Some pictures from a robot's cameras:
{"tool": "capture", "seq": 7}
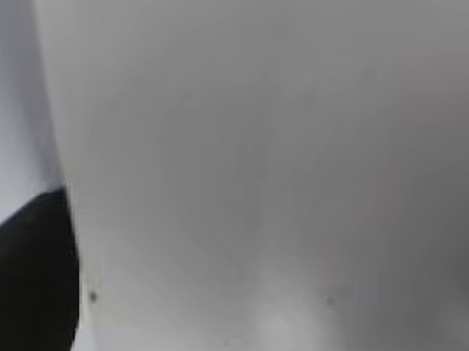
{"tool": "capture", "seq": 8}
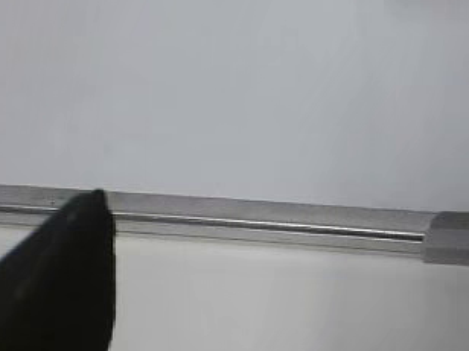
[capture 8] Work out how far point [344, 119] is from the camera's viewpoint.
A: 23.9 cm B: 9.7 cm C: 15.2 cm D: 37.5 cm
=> D
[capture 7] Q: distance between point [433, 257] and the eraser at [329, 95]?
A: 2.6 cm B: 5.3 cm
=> A
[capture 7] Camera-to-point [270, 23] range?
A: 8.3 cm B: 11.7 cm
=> A
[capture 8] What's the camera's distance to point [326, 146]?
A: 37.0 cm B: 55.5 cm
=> A
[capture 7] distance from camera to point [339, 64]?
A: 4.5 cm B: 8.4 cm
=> B
